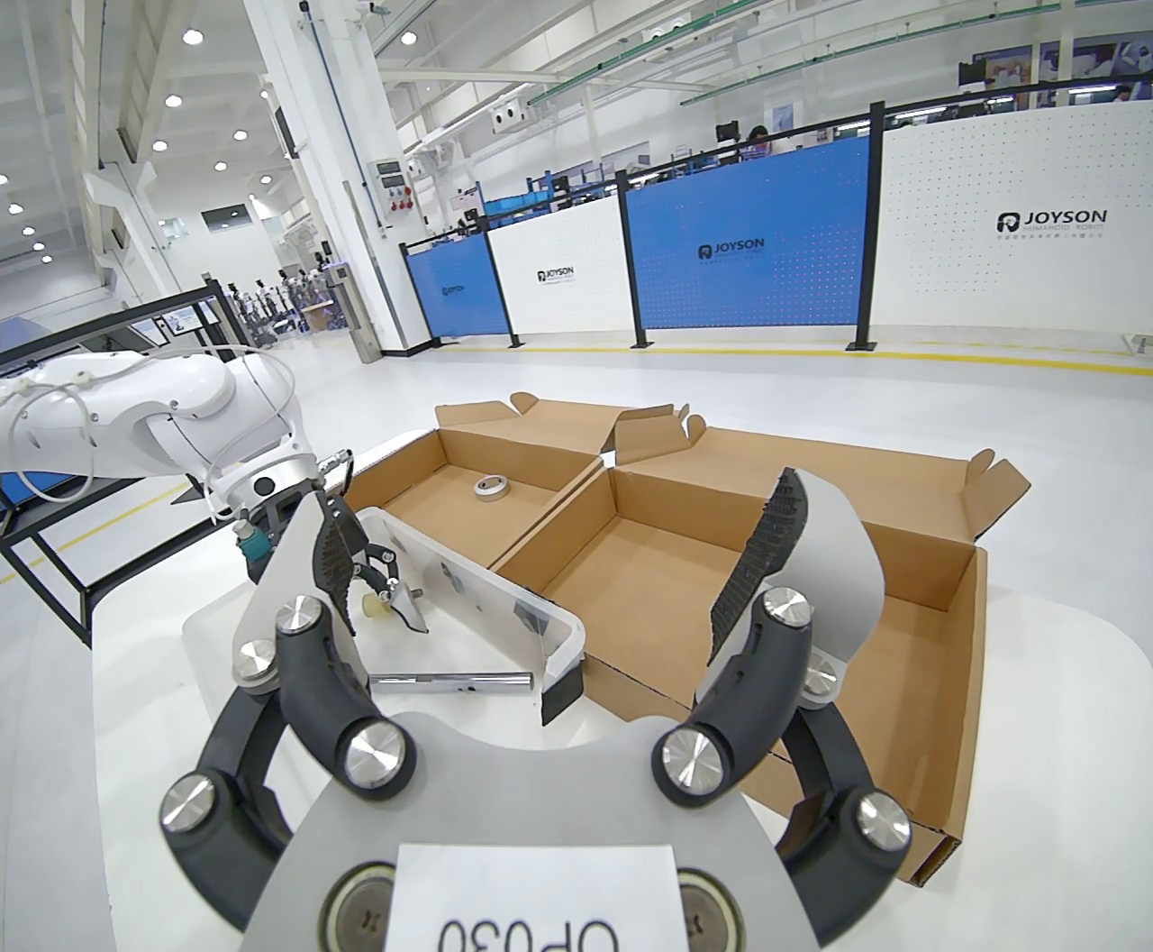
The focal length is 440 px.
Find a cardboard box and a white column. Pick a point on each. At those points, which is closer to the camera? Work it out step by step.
Cardboard box: at (638, 553), depth ≈ 45.7 cm
White column: at (334, 153), depth ≈ 346.1 cm
Depths: 45.7 < 346.1
Answer: cardboard box
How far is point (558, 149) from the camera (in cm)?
536.5
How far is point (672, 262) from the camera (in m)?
2.832
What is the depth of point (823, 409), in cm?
193.0
